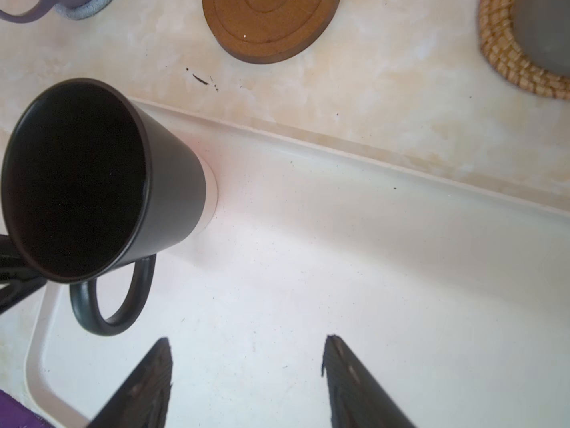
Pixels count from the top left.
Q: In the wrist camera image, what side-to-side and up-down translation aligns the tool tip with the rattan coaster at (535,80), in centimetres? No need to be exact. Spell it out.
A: seventeen centimetres to the right, then seven centimetres up
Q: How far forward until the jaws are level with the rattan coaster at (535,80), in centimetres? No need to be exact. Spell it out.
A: eleven centimetres
